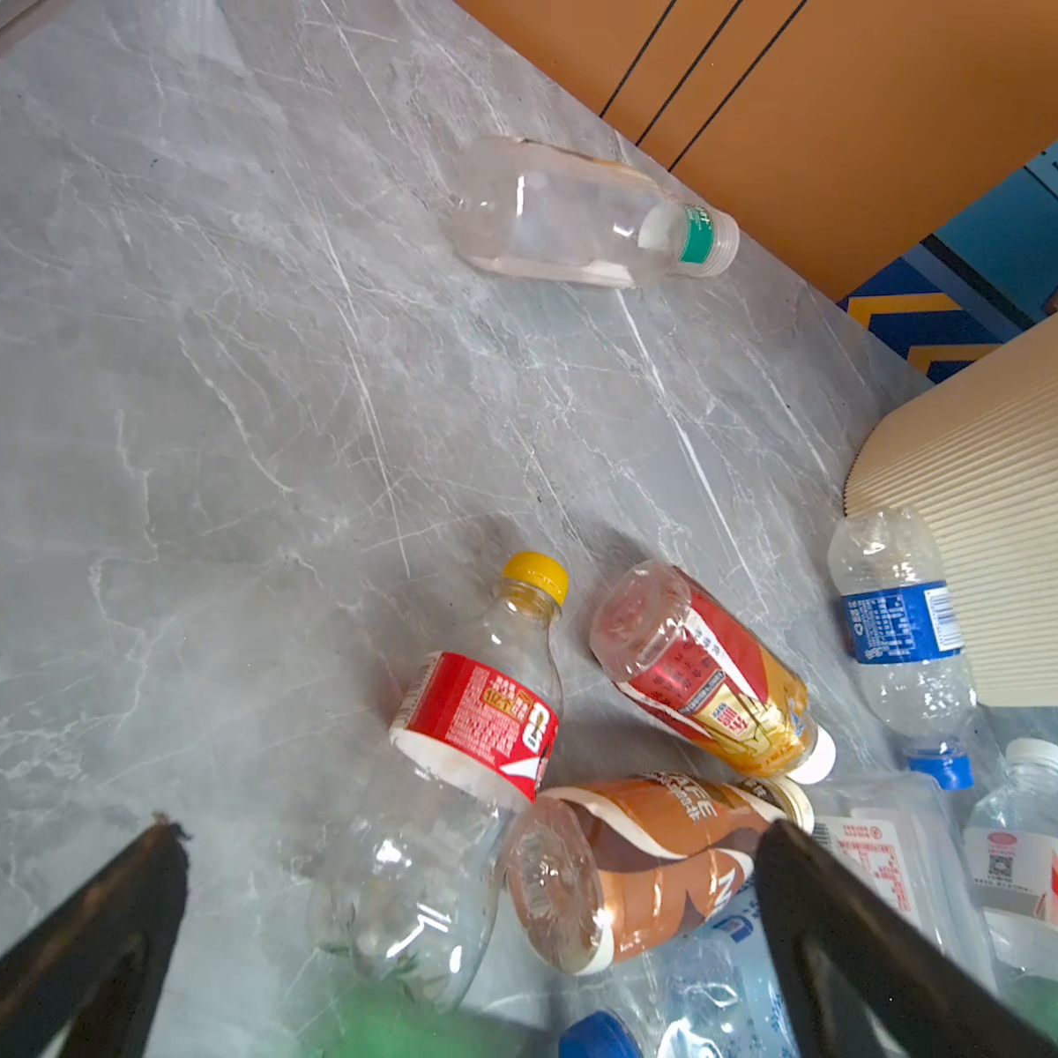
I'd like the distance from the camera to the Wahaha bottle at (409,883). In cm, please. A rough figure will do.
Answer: approximately 19 cm
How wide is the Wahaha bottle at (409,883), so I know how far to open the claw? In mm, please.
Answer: approximately 53 mm
